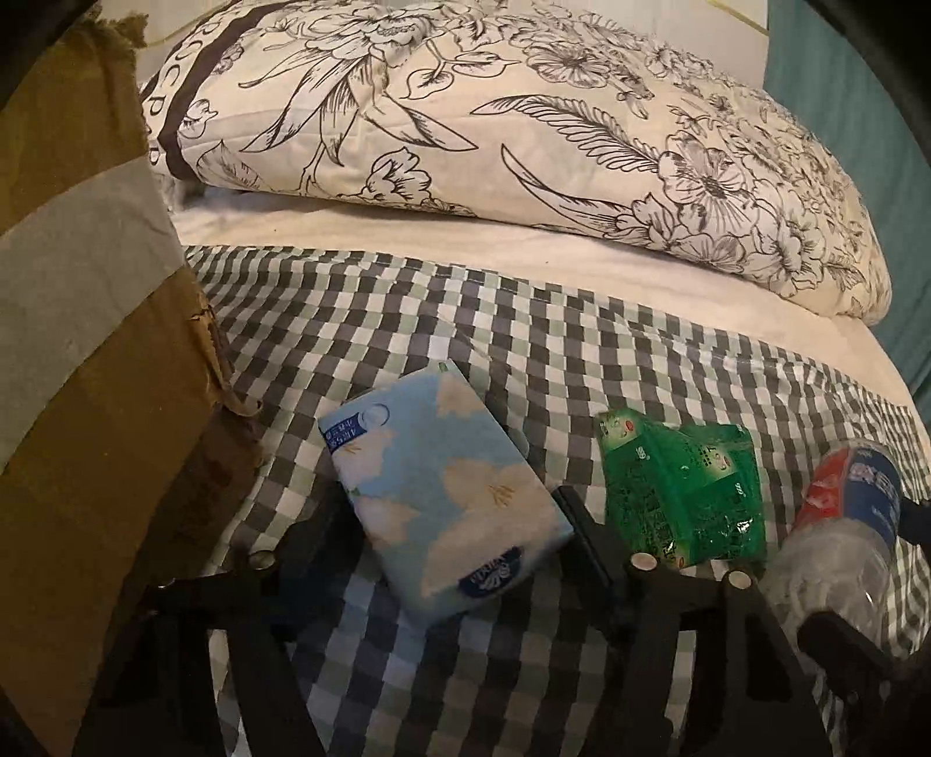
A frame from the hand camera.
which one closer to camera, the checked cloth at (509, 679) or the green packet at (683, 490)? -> The checked cloth.
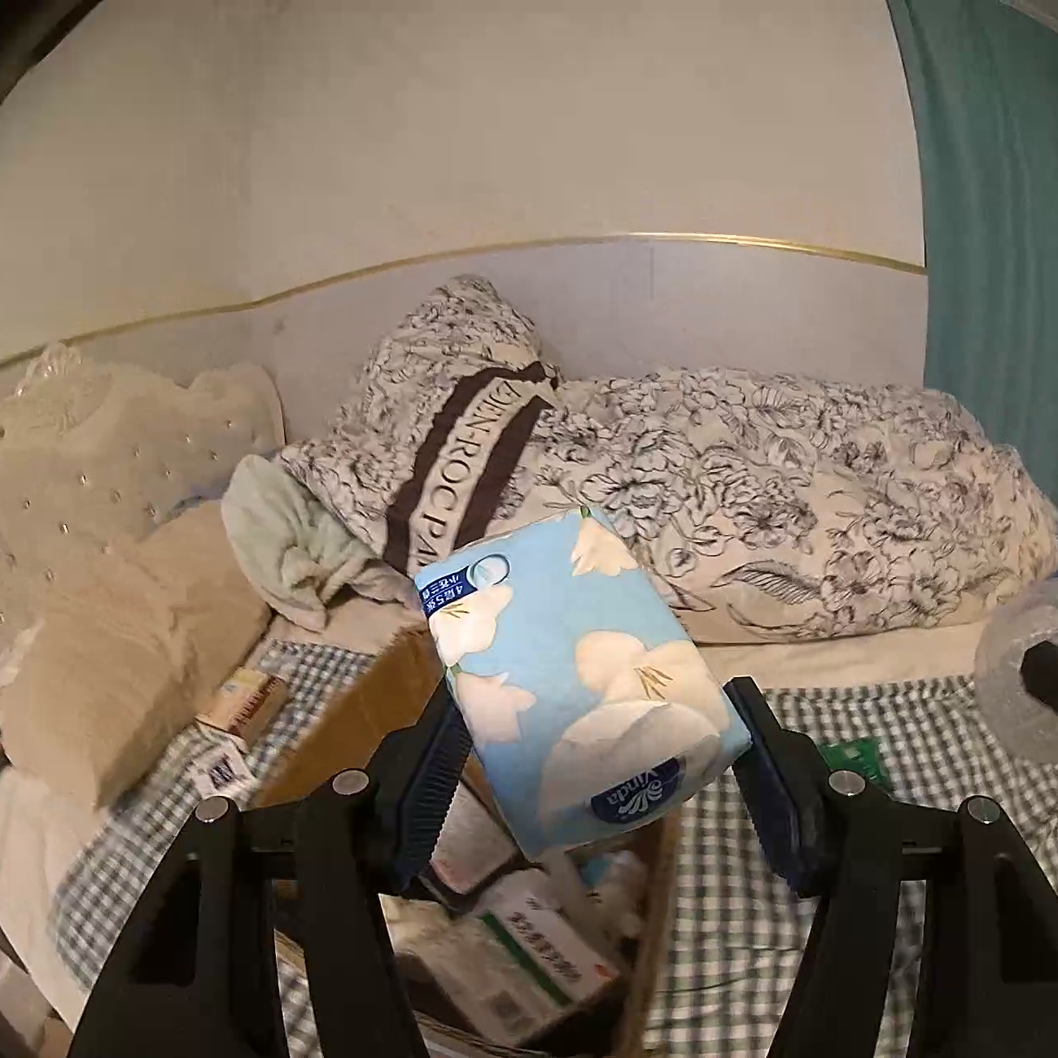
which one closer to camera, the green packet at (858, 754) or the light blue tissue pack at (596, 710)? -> The light blue tissue pack.
